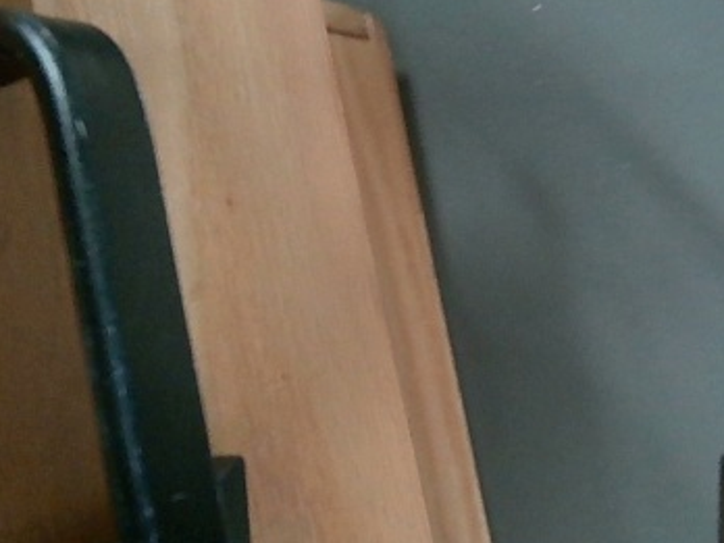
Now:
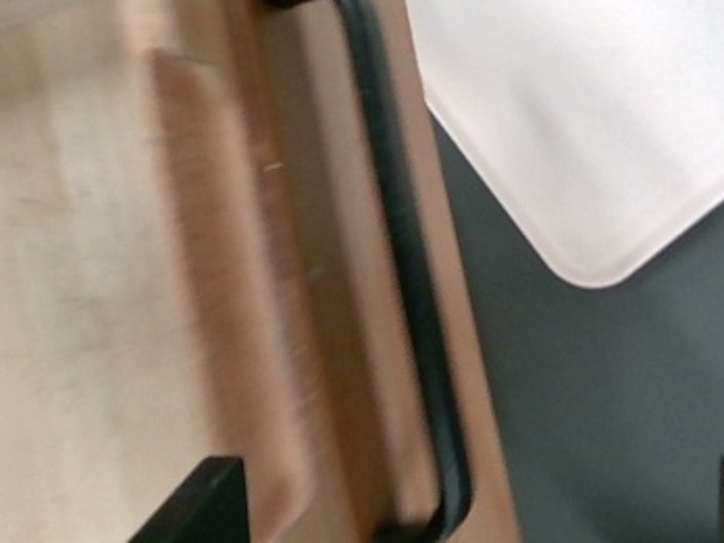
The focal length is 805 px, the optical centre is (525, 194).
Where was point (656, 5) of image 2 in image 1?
out of view
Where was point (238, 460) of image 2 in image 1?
on the gripper
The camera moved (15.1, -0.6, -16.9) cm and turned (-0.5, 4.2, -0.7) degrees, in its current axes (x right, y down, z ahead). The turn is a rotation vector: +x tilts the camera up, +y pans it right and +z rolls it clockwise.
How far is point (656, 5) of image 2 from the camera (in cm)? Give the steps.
Same point in image 1: out of view, so can't triangulate
Depth: about 45.0 cm
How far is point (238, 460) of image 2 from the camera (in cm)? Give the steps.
Same point in image 1: it moves with the camera, so can't triangulate
Depth: about 13.8 cm
